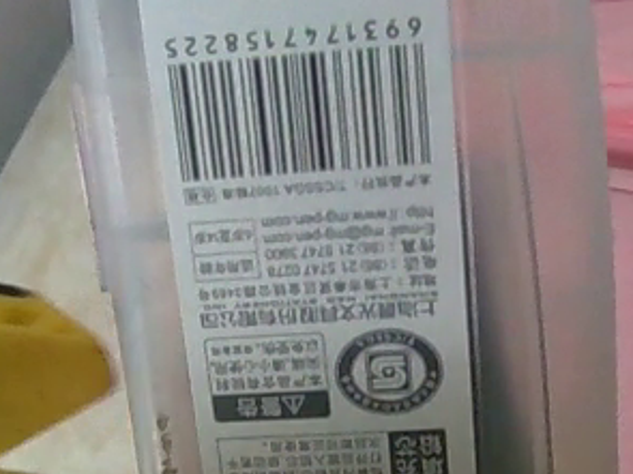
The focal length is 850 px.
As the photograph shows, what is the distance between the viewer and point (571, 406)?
6.8cm

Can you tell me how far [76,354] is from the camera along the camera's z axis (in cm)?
23.1

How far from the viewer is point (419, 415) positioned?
0.225 ft

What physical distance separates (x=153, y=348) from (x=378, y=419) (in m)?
0.02

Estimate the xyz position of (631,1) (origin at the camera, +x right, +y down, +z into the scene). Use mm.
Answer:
(77, -57, 201)

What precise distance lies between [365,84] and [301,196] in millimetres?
10

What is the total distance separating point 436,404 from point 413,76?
2.6cm

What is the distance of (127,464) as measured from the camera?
0.41m

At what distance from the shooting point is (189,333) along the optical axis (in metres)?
0.07

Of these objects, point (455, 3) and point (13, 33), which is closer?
point (455, 3)

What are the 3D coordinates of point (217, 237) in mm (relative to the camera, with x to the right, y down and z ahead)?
(-8, 0, 68)

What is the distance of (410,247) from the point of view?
0.07 meters

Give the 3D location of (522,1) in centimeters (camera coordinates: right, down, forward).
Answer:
(1.6, -1.8, 6.5)

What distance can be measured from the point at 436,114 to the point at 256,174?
0.01m

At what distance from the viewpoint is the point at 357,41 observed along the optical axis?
2.55 inches

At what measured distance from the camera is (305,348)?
6.9cm

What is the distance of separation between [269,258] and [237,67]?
0.050 ft

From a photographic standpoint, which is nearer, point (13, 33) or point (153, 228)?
point (153, 228)

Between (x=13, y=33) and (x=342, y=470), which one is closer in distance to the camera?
(x=342, y=470)

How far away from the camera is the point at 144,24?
6.7 centimetres
